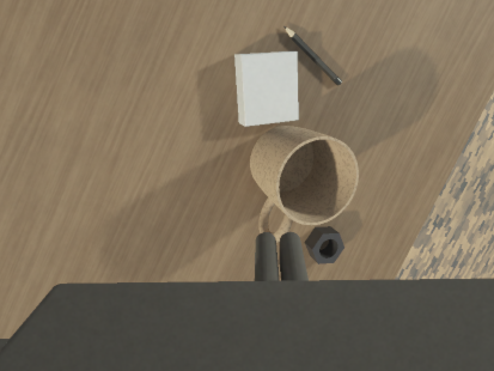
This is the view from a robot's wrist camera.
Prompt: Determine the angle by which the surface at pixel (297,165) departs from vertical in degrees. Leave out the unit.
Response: 90

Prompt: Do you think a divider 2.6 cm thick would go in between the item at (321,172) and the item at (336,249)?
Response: Yes.

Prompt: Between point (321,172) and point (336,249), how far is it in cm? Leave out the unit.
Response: 10.3

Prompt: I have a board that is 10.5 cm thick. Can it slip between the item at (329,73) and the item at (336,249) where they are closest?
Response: Yes.

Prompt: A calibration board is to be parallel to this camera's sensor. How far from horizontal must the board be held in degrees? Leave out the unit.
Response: 26

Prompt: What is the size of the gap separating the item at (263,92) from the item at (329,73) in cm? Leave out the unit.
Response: 1.0

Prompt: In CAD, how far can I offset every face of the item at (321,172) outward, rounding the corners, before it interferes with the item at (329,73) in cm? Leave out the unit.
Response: 6.1

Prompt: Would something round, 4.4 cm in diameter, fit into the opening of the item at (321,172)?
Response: Yes.

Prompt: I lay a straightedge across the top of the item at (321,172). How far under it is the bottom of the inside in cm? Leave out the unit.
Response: 7.9

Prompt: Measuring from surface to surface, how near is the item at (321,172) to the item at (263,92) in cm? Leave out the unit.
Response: 0.6

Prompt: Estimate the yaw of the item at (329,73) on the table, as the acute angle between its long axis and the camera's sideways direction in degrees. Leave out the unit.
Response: 40

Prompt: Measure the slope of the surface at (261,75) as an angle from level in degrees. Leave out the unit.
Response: 0

